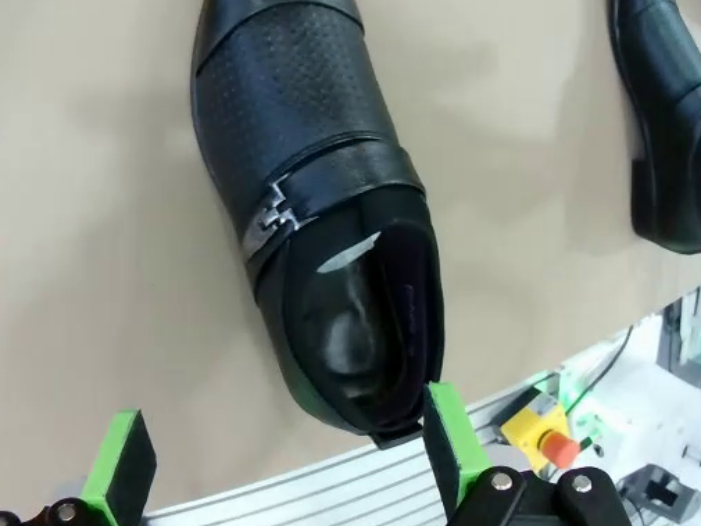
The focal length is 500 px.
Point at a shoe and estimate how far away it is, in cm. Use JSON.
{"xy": [314, 178], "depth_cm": 20.0}
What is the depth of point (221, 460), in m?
0.308
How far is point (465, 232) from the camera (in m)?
0.318
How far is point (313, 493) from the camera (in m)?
0.504
